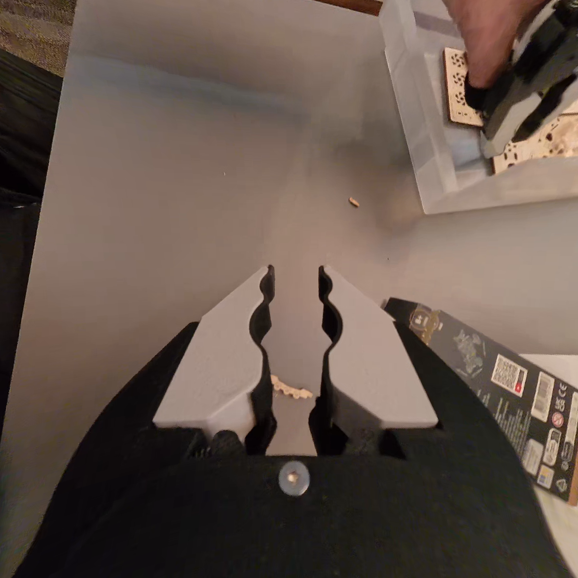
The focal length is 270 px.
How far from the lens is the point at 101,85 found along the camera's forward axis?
0.233 m

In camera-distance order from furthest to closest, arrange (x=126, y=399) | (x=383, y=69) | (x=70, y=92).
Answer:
(x=383, y=69)
(x=70, y=92)
(x=126, y=399)

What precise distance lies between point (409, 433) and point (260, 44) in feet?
1.127

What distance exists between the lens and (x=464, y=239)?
10.46 inches

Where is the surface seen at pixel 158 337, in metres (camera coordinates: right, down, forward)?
(-0.100, 0.037, 0.208)

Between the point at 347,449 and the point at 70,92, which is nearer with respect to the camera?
the point at 347,449

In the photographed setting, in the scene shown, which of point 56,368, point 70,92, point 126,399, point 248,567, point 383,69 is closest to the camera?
point 248,567

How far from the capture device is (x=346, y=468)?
5.0 centimetres

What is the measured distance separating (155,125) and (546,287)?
1.349 ft

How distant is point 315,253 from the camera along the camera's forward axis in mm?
239

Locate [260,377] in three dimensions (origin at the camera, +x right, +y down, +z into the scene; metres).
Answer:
(-0.008, 0.024, 0.073)

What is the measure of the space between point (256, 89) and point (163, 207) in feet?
0.472

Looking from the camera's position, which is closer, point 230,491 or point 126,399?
point 230,491

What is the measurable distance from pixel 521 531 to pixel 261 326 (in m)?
0.082

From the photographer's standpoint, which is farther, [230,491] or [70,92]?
[70,92]

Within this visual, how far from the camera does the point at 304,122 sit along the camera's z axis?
259mm

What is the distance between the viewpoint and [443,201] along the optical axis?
0.758ft

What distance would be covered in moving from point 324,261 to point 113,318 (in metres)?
0.174

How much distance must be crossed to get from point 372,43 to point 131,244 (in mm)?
320

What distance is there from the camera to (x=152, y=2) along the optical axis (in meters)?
0.253

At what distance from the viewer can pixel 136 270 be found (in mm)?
214

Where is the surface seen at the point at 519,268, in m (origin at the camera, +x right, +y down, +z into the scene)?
(0.242, -0.022, 0.270)

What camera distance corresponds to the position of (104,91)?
0.233m
